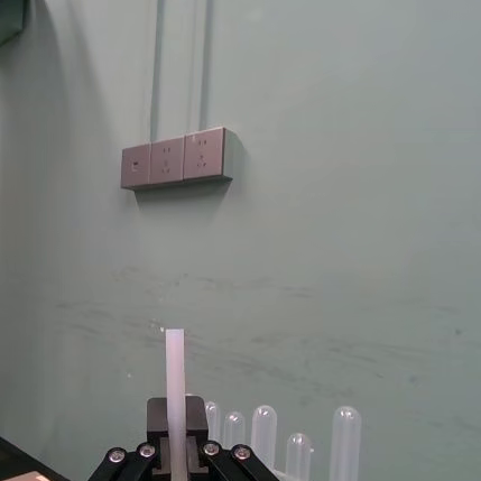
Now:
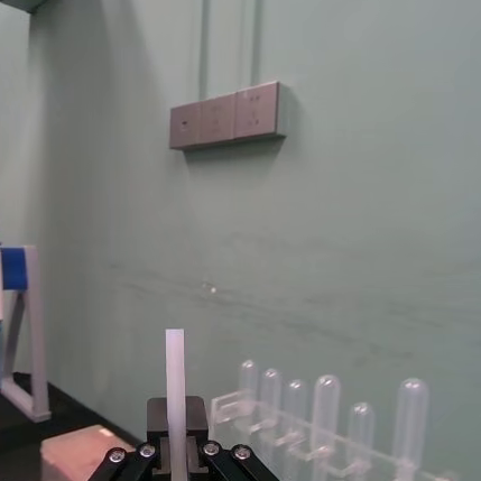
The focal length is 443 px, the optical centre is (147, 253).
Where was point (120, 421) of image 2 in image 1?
[63, 469]
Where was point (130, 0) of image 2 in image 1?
[86, 46]
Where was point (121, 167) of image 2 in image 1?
[72, 205]
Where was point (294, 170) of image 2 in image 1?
[239, 212]
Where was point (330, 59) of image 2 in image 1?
[271, 110]
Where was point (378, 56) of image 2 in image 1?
[314, 109]
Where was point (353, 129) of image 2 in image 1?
[294, 174]
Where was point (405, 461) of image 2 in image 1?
out of view
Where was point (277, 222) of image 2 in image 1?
[224, 262]
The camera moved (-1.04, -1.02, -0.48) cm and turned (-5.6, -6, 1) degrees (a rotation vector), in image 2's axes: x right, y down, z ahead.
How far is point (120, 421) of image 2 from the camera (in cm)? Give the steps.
In image 1: (63, 469)
Lens distortion: small
Corrected for the turn = (63, 469) rotated by (5.6, 6, -1) degrees = (116, 416)
Shift in y = 416 − 421 = -5 px, too small to triangulate
Estimated depth ≈ 113.5 cm
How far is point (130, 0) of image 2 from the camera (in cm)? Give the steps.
In image 1: (86, 46)
Lens distortion: small
Corrected for the turn = (86, 46) rotated by (5.6, 6, -1) degrees = (127, -6)
Shift in y = -6 − 0 = -6 px, too small to triangulate
Estimated depth ≈ 111.4 cm
